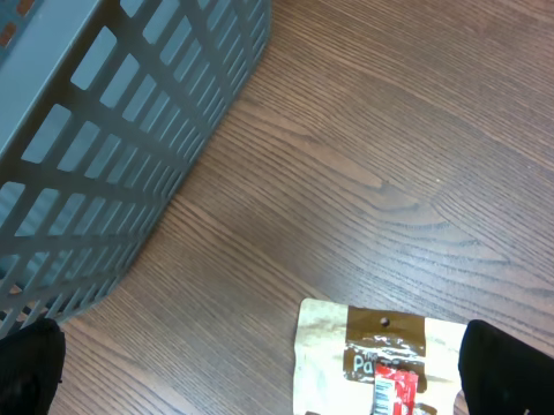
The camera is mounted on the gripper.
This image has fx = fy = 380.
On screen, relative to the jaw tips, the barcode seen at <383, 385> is lower.
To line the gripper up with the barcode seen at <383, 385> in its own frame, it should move 106 mm right and 198 mm down.
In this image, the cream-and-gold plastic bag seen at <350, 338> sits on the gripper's right.
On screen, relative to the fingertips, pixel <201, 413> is lower.
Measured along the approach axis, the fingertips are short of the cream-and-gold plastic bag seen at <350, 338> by 181 mm.
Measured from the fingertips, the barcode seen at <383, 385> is 268 mm away.
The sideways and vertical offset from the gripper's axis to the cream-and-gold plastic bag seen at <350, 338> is 83 mm right and 181 mm down.
